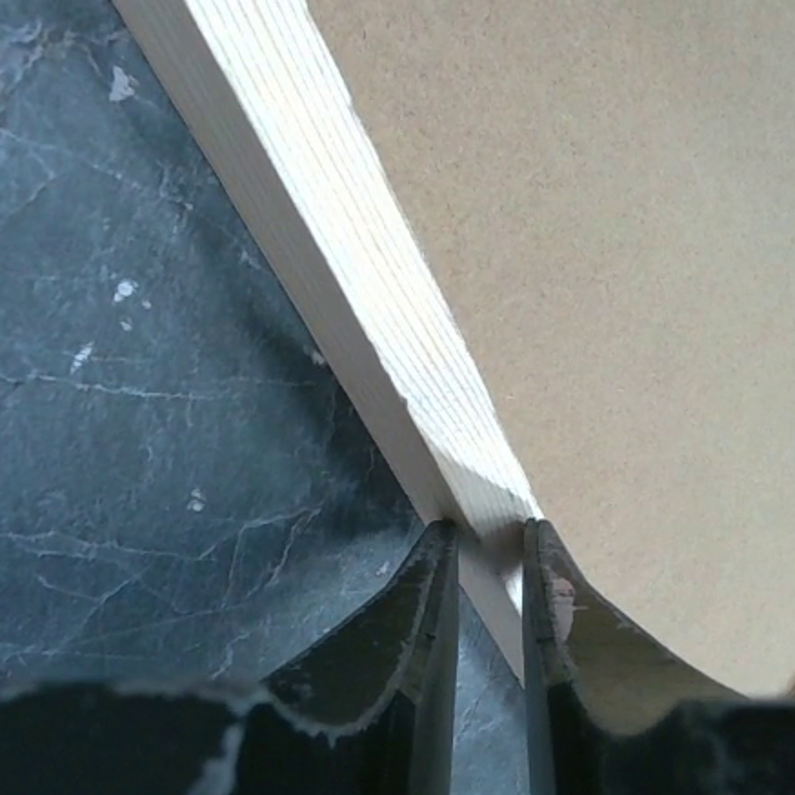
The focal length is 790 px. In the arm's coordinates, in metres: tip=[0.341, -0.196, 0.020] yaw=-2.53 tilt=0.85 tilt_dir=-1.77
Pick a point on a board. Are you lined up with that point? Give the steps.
Board: at (670, 237)
Spot straight below the gripper: (487, 537)
Gap right in the image ≈ 0.061 m
Gap up in the image ≈ 0.052 m
Image right, in the arm's axes = (cos(yaw), sin(yaw)) = (cos(-2.53), sin(-2.53)) = (-0.819, -0.574)
Image up, in the arm's axes = (-sin(yaw), cos(yaw)) = (0.574, -0.819)
Move = gap right · image right + gap up · image up = 0.061 · (-0.819, -0.574) + 0.052 · (0.574, -0.819) = (-0.020, -0.078) m
Target = tip + move = (0.341, -0.196) + (-0.020, -0.078) = (0.321, -0.274) m
Length of the move = √((-0.020)² + (-0.078)²) = 0.081 m
Lined up (within 0.02 m)? 0.081 ≥ 0.02, so no
